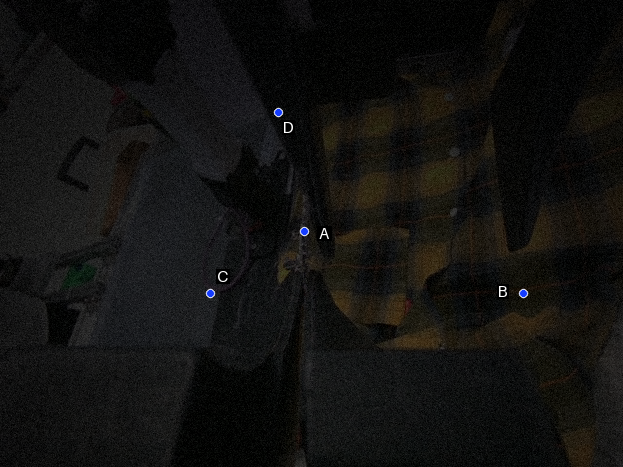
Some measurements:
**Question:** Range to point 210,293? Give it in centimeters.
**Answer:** 66.3 centimeters.

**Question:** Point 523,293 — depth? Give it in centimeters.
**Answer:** 37.8 centimeters.

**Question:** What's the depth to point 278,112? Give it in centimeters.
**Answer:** 13.5 centimeters.

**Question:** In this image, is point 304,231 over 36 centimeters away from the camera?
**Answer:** No.

